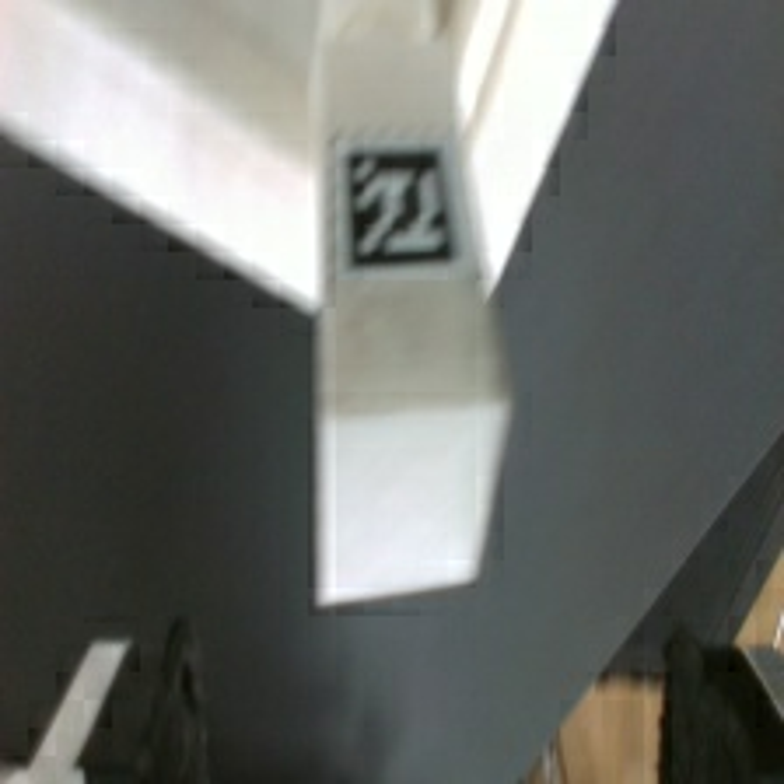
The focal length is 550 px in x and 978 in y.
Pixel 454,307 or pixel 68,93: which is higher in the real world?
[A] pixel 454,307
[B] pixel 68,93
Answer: A
